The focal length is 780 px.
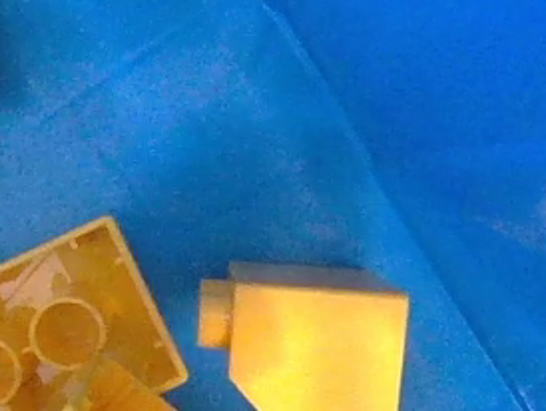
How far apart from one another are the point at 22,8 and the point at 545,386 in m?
0.121

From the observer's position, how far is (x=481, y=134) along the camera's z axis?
98 mm

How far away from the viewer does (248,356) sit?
126mm

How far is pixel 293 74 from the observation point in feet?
0.512

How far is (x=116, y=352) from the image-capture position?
13.7 centimetres

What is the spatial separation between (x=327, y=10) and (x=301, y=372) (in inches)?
2.30

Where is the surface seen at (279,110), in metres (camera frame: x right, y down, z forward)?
(0.001, -0.019, 0.156)

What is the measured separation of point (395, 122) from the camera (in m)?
0.129

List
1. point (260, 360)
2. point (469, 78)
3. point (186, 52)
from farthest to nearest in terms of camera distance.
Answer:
point (186, 52)
point (260, 360)
point (469, 78)

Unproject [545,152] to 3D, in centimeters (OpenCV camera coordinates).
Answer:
(2.9, -0.6, 8.5)

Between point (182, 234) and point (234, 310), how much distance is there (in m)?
0.034

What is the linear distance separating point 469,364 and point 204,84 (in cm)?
7.9

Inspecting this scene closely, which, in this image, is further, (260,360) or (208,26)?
(208,26)

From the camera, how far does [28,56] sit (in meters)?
0.151

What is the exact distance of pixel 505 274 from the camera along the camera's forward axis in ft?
0.419

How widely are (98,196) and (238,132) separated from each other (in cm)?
3.0

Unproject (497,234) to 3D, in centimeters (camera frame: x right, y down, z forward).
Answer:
(3.4, 0.4, 11.8)

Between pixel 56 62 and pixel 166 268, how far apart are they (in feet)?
0.148

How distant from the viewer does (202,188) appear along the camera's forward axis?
0.156 m

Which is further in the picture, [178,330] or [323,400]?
[178,330]

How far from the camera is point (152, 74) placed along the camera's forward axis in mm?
154

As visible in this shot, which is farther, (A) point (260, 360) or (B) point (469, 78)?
(A) point (260, 360)

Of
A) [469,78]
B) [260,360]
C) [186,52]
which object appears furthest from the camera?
[186,52]
